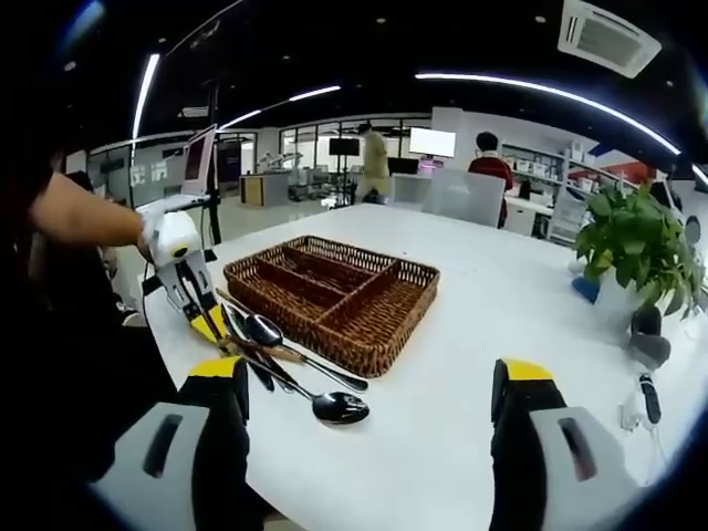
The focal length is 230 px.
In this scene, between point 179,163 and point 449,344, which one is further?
point 179,163

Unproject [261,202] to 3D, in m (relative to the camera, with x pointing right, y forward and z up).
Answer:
(-2.367, 4.779, 1.257)

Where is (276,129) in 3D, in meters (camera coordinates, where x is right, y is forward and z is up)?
(-2.503, 5.384, 3.550)

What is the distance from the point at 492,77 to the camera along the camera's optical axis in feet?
7.755

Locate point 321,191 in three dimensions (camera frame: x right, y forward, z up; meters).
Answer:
(-1.106, 5.444, 1.626)

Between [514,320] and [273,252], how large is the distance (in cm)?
52.4

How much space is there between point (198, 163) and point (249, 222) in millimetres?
3550

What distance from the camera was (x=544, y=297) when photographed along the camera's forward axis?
43.5 centimetres

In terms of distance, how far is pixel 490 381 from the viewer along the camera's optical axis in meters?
0.246

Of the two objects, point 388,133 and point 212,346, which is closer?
point 212,346

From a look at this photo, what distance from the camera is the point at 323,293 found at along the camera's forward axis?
0.372m

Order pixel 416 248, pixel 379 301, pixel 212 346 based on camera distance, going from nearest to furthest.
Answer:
pixel 212 346 < pixel 379 301 < pixel 416 248

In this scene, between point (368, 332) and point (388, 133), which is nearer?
point (368, 332)

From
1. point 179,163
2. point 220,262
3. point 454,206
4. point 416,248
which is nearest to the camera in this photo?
point 220,262

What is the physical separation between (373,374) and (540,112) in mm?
5376

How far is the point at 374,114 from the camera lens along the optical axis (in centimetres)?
509.6

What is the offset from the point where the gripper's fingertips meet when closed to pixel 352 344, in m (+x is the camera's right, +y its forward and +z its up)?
(-0.028, 0.121, -0.040)

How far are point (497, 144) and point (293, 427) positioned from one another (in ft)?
7.951

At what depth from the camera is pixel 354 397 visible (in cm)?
21.5

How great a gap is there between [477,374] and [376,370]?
0.137 meters

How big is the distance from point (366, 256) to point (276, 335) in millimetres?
271

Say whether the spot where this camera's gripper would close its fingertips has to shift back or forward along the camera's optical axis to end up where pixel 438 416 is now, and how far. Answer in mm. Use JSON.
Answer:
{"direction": "forward", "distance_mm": 79}

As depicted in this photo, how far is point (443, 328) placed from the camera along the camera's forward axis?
352 mm

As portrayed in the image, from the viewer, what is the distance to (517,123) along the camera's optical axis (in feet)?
11.405

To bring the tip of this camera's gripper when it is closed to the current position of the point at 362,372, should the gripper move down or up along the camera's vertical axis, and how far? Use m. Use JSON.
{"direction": "down", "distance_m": 0.081}

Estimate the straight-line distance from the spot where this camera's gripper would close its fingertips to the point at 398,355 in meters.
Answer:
0.188

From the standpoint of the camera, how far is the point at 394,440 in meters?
0.181
